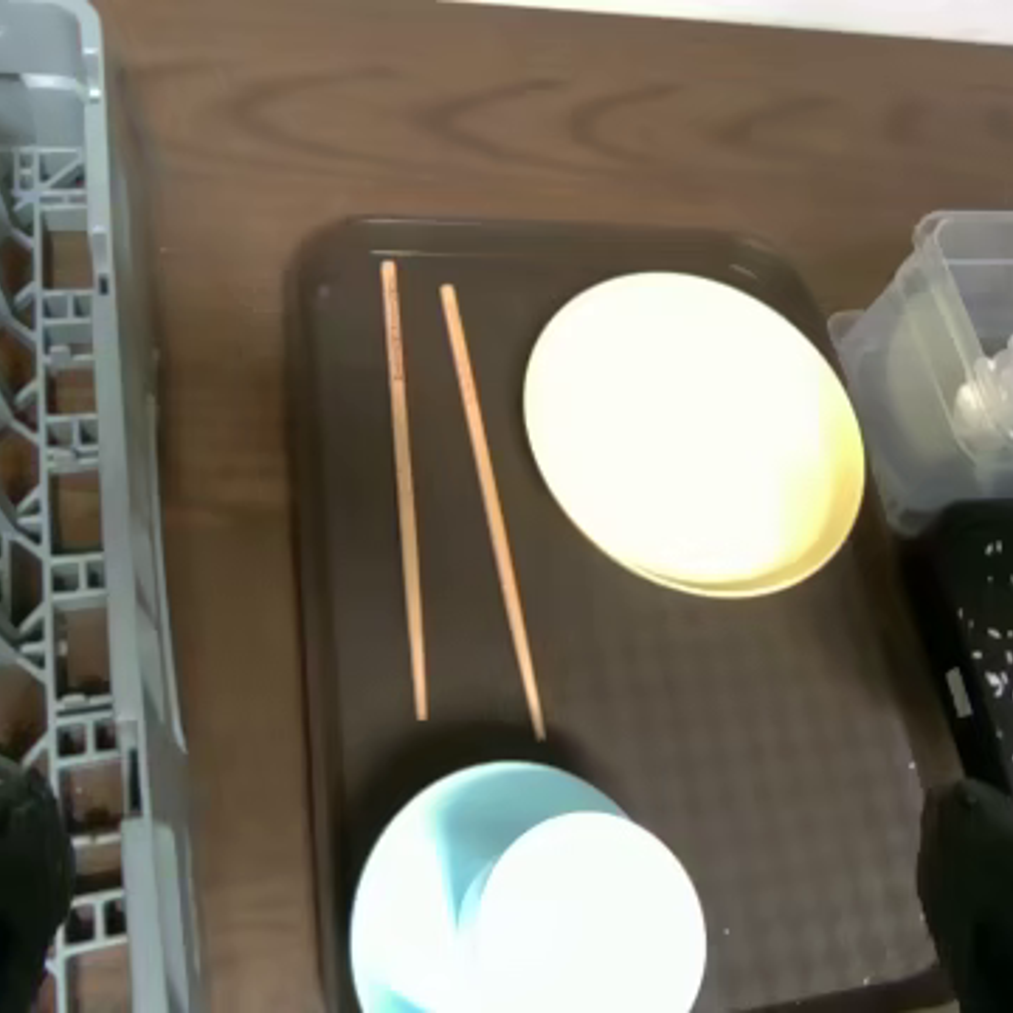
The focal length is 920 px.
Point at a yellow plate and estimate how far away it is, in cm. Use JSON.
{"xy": [690, 420], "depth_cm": 48.6}
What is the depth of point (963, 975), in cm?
8.7
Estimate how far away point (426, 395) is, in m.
0.460
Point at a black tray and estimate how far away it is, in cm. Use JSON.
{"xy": [721, 704], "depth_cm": 42.9}
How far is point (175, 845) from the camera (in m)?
0.316
